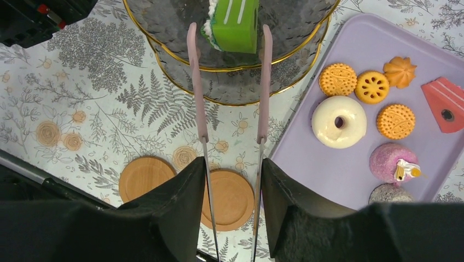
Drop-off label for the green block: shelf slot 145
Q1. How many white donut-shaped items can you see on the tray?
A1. There is one white donut-shaped item on the tray.

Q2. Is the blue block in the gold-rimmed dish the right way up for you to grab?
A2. The block in that dish is green, not blue.

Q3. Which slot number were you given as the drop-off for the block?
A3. The drop-off is shelf slot 145.

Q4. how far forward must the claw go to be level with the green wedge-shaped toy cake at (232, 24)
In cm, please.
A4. 9.5

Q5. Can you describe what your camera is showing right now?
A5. My gripper is over a floral-patterned cloth, with a green block in a dark gold-rimmed dish ahead and a light purple tray of toy-like sweets and biscuits on the right.

